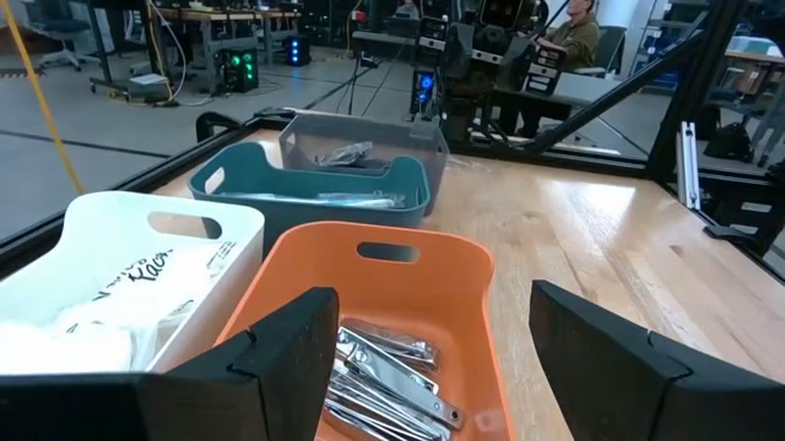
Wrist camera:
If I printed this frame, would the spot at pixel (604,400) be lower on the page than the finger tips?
yes

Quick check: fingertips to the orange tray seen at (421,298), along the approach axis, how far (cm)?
about 17.1 centimeters

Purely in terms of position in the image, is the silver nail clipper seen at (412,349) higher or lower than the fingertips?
lower

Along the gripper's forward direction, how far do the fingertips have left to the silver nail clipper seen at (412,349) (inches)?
about 5.6 inches

